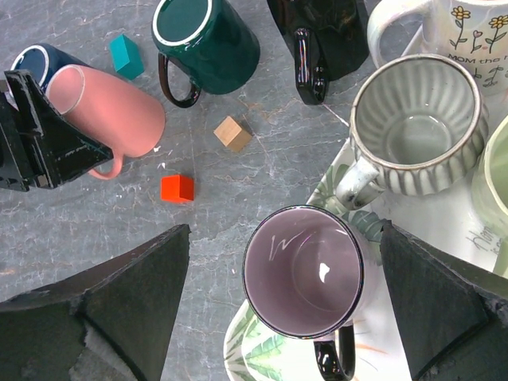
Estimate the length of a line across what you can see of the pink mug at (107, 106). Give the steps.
True span: about 10.7 cm
Edge pixels: (85, 67), (136, 157)
Span in pixels = sqrt((136 - 85)^2 + (157 - 67)^2) = 103 px
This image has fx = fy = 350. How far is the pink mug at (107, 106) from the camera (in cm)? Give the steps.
Depth = focal length * true span / span in pixels = 350 * 10.7 / 103 = 36.4 cm
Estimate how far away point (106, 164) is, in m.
0.428
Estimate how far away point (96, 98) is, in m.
0.331
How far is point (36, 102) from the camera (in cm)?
28.3
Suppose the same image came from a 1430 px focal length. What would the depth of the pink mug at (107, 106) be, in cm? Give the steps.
Depth = focal length * true span / span in pixels = 1430 * 10.7 / 103 = 148.6 cm
